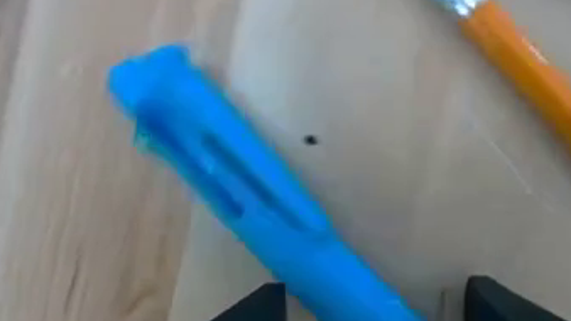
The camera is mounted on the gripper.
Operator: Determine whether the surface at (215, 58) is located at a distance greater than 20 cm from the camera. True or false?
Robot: false
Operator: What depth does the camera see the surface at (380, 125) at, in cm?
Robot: 10.0 cm
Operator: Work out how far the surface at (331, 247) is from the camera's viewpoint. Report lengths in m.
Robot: 0.099 m
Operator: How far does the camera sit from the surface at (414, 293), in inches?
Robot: 4.0 in
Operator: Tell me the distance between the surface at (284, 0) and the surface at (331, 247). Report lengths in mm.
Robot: 45 mm
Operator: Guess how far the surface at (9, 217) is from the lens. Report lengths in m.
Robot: 0.115 m
